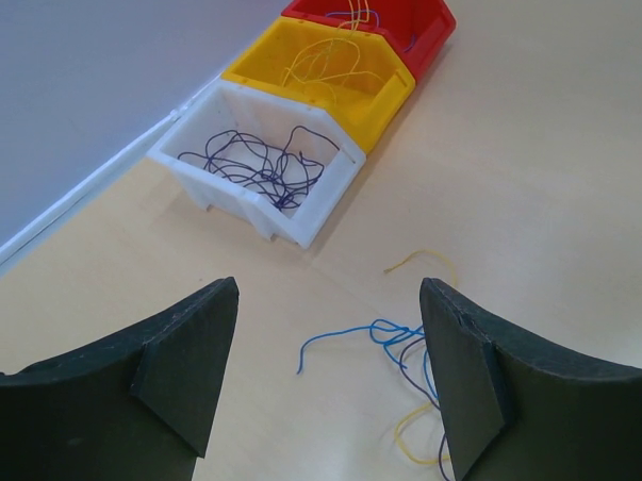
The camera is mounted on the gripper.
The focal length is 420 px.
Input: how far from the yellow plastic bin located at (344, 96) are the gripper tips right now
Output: Approx. 42.0 centimetres.
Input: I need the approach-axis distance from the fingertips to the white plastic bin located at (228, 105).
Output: Approx. 32.9 centimetres.
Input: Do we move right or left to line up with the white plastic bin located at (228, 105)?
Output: Left.
